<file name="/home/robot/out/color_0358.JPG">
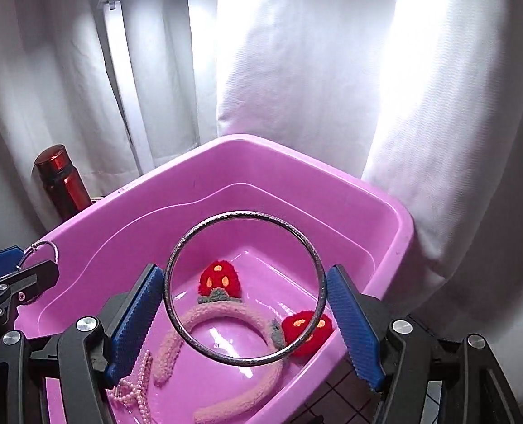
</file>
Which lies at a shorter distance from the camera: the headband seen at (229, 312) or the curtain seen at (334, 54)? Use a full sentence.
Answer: Of the two, the headband seen at (229, 312) and the curtain seen at (334, 54), the one nearest the camera is the curtain.
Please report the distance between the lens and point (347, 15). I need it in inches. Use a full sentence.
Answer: In this image, the depth of point (347, 15) is roughly 9.2 inches.
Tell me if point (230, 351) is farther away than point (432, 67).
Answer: Yes
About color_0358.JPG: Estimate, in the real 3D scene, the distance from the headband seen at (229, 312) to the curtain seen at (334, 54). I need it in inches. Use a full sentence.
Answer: The 3D distance between the headband seen at (229, 312) and the curtain seen at (334, 54) comes to 13.1 inches.
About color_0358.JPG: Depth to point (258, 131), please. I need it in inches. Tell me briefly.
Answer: Point (258, 131) sits 13.4 inches from the camera.
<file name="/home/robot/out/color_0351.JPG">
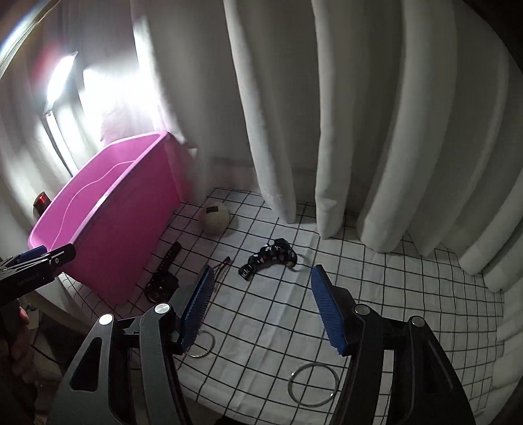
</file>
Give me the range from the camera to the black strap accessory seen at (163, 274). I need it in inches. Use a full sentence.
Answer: The photo places the black strap accessory seen at (163, 274) at a depth of 12.2 inches.
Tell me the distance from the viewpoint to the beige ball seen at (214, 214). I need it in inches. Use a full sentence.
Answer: From where the picture was taken, the beige ball seen at (214, 214) is about 15.4 inches away.
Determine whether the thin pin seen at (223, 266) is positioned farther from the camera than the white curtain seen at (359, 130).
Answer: Yes
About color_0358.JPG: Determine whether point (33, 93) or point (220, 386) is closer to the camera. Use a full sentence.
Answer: Comparing how far point (33, 93) and point (220, 386) are from the camera, the nearer is point (220, 386).
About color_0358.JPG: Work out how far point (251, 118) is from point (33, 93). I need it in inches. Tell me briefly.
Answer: The Euclidean distance from point (251, 118) to point (33, 93) measures 16.3 inches.
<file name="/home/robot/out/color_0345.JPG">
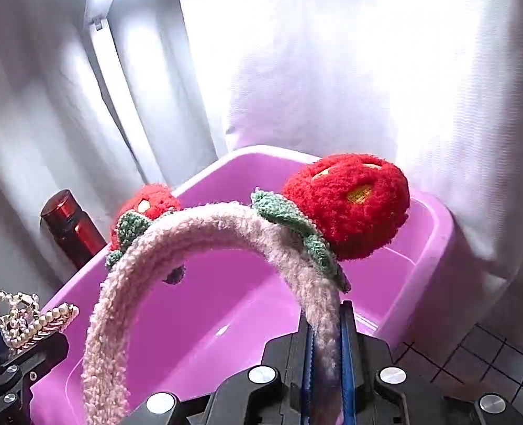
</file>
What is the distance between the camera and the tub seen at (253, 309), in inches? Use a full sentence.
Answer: In camera coordinates, the tub seen at (253, 309) has a depth of 16.3 inches.
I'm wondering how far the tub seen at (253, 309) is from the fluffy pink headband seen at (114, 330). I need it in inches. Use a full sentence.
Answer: The estimated distance from the tub seen at (253, 309) to the fluffy pink headband seen at (114, 330) is 11.7 inches.
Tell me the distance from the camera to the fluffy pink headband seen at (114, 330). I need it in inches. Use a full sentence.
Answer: The camera's distance to the fluffy pink headband seen at (114, 330) comes out to 5.2 inches.
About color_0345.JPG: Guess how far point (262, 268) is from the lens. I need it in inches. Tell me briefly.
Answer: The photo places point (262, 268) at a depth of 17.0 inches.
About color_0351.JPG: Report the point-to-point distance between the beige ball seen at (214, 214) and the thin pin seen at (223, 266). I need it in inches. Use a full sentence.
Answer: A straight line from the beige ball seen at (214, 214) to the thin pin seen at (223, 266) would be 4.1 inches long.
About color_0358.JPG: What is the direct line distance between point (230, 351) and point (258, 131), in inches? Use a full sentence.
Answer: Taking depth into account, point (230, 351) and point (258, 131) are 11.1 inches apart.
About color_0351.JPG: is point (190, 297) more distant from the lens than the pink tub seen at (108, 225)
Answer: No
